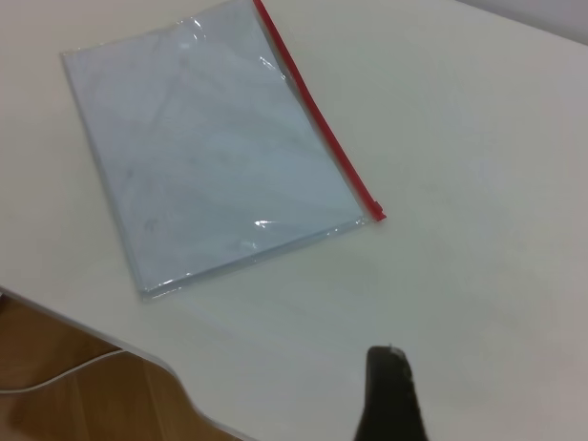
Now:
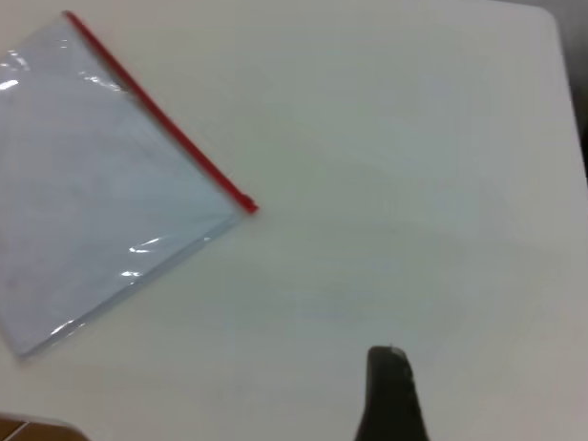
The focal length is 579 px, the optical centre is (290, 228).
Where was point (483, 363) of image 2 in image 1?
[580, 435]
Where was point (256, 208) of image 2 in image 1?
[383, 217]
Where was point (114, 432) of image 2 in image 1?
[205, 387]
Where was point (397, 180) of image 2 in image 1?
[532, 228]
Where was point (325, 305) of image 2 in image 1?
[430, 330]
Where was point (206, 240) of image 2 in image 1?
[329, 234]
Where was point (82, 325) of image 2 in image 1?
[200, 280]
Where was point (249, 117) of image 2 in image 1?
[397, 130]
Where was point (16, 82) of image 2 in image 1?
[191, 46]
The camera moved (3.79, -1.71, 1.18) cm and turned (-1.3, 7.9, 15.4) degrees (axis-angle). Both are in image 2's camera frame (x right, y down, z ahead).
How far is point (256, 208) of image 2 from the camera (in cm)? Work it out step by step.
In image 1: (383, 217)
Lens distortion: small
With the camera's turn undone = (383, 217) rotated by (1.3, -7.9, -15.4) degrees = (295, 191)
Parallax in x = 295 − 256 = 39 px
Pixels from centre = 295 − 290 = 5 px
Depth = (focal length × move right − pixels from centre × move ahead) / parallax = (579 × 3.79 − 5 × 1.18) / 39 = (2194.41 − 5.9) / 39 = 2188.51 / 39 = 56.1 cm
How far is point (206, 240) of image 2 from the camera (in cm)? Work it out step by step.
In image 1: (329, 234)
Lens distortion: small
With the camera's turn undone = (329, 234) rotated by (1.3, -7.9, -15.4) degrees = (248, 221)
Parallax in x = 248 − 206 = 42 px
Pixels from centre = 248 − 290 = -42 px
Depth = (focal length × move right − pixels from centre × move ahead) / parallax = (579 × 3.79 − (-42) × 1.18) / 42 = (2194.41 − (-49.56)) / 42 = 2243.97 / 42 = 53.4 cm
